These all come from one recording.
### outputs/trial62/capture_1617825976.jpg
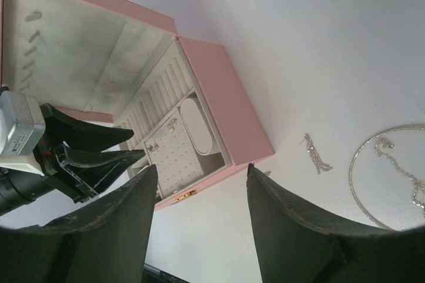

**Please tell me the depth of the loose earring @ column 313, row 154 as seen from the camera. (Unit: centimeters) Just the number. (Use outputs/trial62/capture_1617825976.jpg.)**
28.4

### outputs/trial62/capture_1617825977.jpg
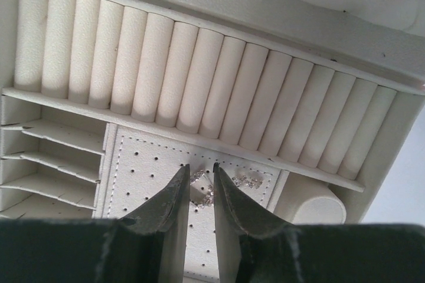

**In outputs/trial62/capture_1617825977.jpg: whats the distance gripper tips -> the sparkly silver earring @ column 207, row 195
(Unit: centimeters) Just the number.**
2.1

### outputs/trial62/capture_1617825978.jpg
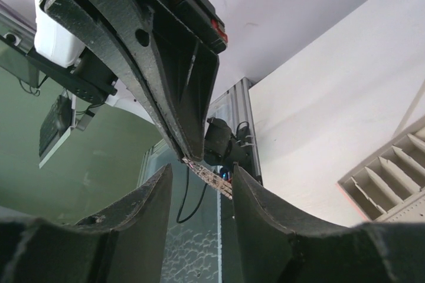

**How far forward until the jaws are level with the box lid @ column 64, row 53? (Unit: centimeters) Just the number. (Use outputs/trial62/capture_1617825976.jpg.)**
20.2

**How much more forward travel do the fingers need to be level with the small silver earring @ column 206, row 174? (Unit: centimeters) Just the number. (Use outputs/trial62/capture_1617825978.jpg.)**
1.0

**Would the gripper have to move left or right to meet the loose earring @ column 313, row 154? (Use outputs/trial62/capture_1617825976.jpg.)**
right

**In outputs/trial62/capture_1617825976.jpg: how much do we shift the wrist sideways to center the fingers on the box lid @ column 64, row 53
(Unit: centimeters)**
left 17.1

